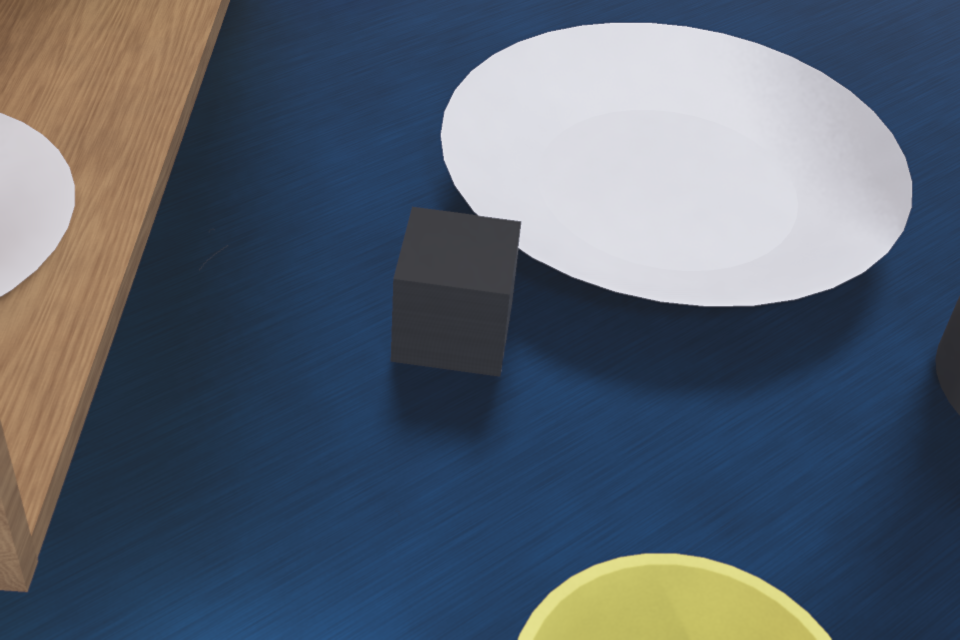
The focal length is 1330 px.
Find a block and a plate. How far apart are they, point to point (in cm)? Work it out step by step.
Block: at (454, 291), depth ≈ 45.9 cm
Plate: at (677, 164), depth ≈ 58.0 cm
Offset in the image plane ≈ 11.1 cm
Depth offset = 58.0 − 45.9 = 12.1 cm
Distance = √(offset in the image plane² + depth offset²) = √(11.1² + 12.1²) = 16.4 cm
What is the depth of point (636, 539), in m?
0.435
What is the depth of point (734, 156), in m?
0.587
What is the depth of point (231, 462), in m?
0.446
